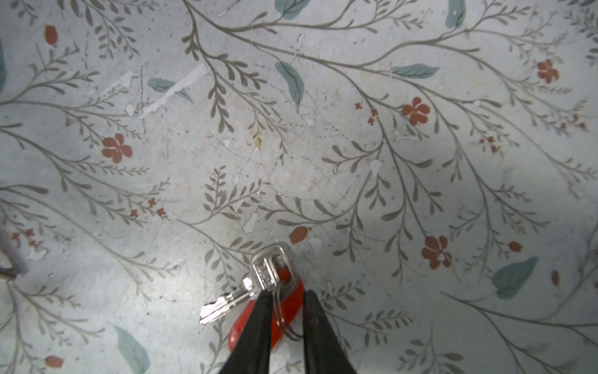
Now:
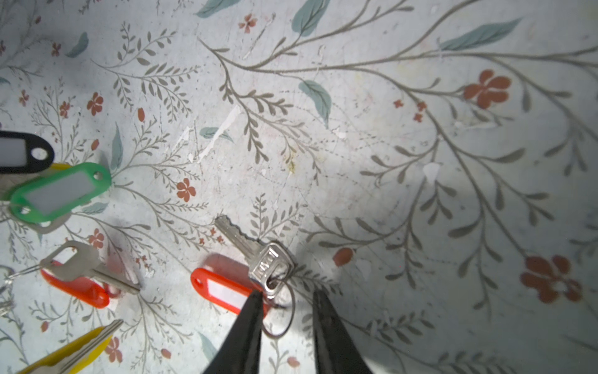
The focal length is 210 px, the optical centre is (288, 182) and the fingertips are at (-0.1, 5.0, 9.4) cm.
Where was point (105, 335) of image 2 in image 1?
out of view
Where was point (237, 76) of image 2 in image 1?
[207, 32]
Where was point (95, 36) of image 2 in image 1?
out of view
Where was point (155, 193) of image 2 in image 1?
[63, 145]
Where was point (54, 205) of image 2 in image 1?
out of view
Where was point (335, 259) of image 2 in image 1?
[291, 237]
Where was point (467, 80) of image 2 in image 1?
[405, 101]
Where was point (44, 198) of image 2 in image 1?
out of view
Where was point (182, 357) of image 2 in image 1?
[84, 361]
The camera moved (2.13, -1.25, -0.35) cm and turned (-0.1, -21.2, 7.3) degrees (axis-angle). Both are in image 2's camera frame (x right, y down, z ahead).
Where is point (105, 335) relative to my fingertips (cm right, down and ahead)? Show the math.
Match in image 1: out of view, so can't triangulate
Depth by eye ≈ 13.4 cm
Right of the camera ≈ -11.7 cm
Down from the camera ≈ 9.2 cm
Offset = (right, down, depth) - fingertips = (-11.7, 9.2, 13.4) - (-0.1, 5.0, 9.4) = (-11.6, 4.2, 4.0) cm
Is that point where the fingertips would close? no
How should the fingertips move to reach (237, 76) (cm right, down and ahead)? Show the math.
Match in image 1: (207, 32)
Lens distortion: small
Corrected for the turn = (207, 32) rotated by (0.1, 21.2, -7.3) degrees = (272, 50)
Disparity in x = 272 - 237 = 35 px
Pixels from centre = 272 - 288 = -16 px
Depth = (focal length * move right - pixels from centre * move ahead) / disparity = (210 * 2.13 - (-16) * (-0.35)) / 35 = (447.3 - 5.6) / 35 = 441.7 / 35 = 12.6 cm
Right of the camera ≈ -3.0 cm
Down from the camera ≈ -6.0 cm
Offset = (right, down, depth) - fingertips = (-3.0, -6.0, 12.6) - (-0.1, 5.0, 9.4) = (-2.9, -11.0, 3.2) cm
Is that point where the fingertips would close? no
